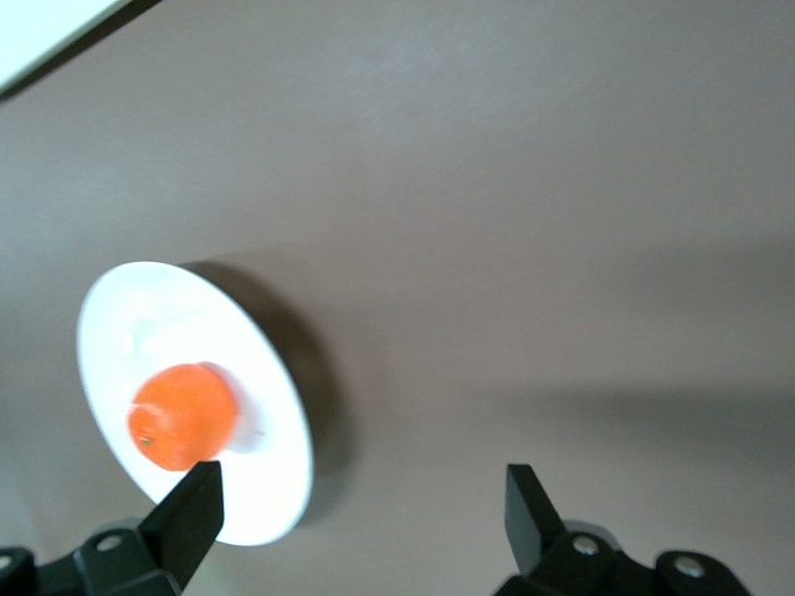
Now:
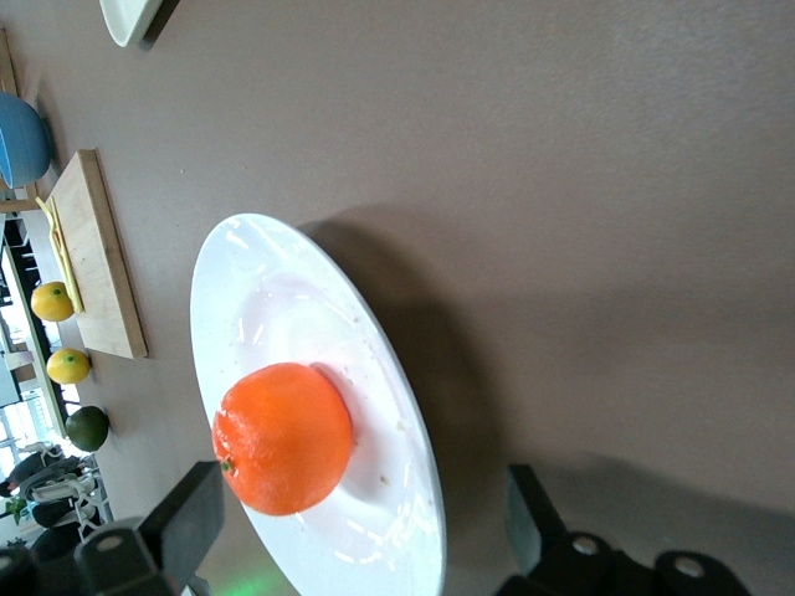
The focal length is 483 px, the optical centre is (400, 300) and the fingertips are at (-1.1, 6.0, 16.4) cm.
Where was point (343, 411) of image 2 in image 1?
[227, 392]
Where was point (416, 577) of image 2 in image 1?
[289, 492]
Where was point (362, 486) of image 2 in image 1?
[243, 442]
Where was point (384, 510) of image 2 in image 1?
[261, 454]
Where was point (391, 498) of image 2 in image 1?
[268, 444]
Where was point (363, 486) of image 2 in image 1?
[246, 439]
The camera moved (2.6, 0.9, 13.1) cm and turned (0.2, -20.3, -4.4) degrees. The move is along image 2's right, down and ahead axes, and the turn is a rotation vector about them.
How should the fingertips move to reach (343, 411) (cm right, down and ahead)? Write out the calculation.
In image 1: (227, 392)
Lens distortion: small
With the camera's turn undone = (227, 392) rotated by (-0.2, 20.3, 4.4) degrees = (399, 382)
Parallax in x = 399 − 343 = 56 px
Pixels from centre = 399 − 400 = -1 px
Depth = (focal length × move right − pixels from centre × move ahead) / parallax = (483 × 2.6 − (-1) × 13.1) / 56 = (1255.8 − (-13.1)) / 56 = 1268.9 / 56 = 22.7 cm
Right of the camera = (x − centre x) × depth / focal length = (343 − 400) × 22.7 / 483 = -2.7 cm
Down from the camera = (y − centre y) × depth / focal length = (411 − 300) × 22.7 / 483 = 5.2 cm
Offset = (right, down, depth) − fingertips = (-2.7, 5.2, 22.7) − (-1.1, 6.0, 16.4) = (-1.6, -0.8, 6.3) cm
Would closing now pinch that exact spot? no
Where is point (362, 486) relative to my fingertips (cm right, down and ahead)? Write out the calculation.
In image 1: (243, 442)
Lens distortion: small
With the camera's turn undone = (243, 442) rotated by (-0.2, 20.3, 4.4) degrees = (409, 431)
Parallax in y = 431 − 486 = -55 px
Pixels from centre = 431 − 300 = 131 px
Depth = (focal length × move down − pixels from centre × move ahead) / parallax = (483 × 0.9 − 131 × 13.1) / (-55) = (434.7 − 1716.1) / (-55) = -1281.4 / (-55) = 23.3 cm
Right of the camera = (x − centre x) × depth / focal length = (362 − 400) × 23.3 / 483 = -1.8 cm
Down from the camera = (y − centre y) × depth / focal length = (486 − 300) × 23.3 / 483 = 9.0 cm
Offset = (right, down, depth) − fingertips = (-1.8, 9.0, 23.3) − (-1.1, 6.0, 16.4) = (-0.7, 3.0, 6.9) cm
Would closing now pinch that exact spot? no
